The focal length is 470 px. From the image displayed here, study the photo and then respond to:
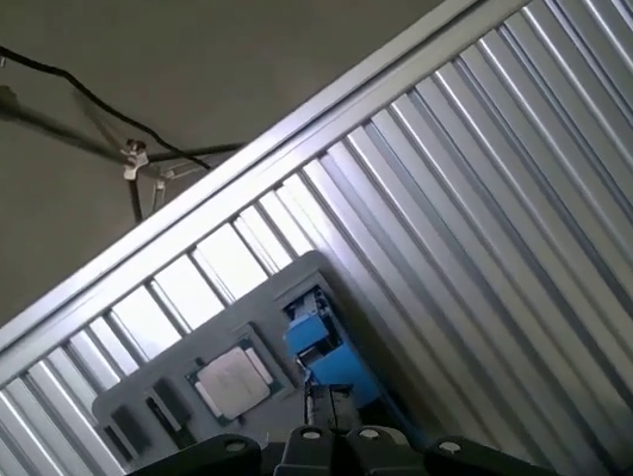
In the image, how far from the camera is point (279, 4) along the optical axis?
1142mm

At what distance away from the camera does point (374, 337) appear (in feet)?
1.136

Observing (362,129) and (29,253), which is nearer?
(362,129)

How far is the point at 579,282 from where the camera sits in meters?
0.353

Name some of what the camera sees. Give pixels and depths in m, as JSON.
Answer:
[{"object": "disk", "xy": [322, 345], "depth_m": 0.191}]

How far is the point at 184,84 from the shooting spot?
3.698 ft

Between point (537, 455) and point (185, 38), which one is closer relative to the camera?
point (537, 455)

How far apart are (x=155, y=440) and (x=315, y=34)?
1041mm

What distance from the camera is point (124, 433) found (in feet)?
1.017

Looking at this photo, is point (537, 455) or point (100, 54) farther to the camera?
point (100, 54)

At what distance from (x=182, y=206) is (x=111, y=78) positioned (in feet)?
3.117

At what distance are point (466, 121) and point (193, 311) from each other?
0.247m

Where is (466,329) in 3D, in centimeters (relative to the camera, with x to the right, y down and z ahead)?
(11.1, 6.8, 34.9)

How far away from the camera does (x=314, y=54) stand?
1.141 metres

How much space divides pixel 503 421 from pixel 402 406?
78mm

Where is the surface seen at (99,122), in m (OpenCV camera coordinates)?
(-0.532, -0.283, 1.126)

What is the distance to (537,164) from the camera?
1.159ft

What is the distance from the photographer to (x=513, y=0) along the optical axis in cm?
35.5
